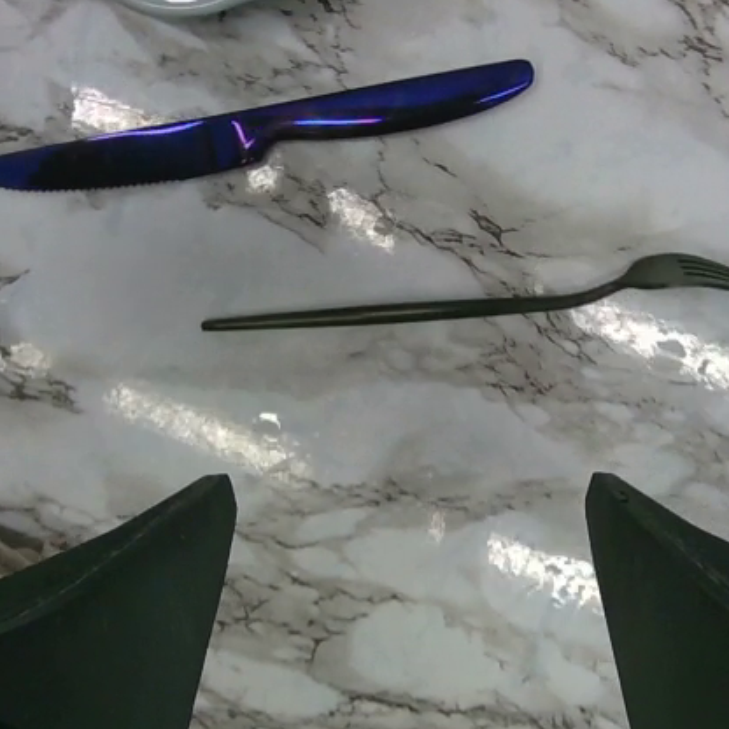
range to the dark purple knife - 24.9 cm
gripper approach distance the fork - 11.2 cm
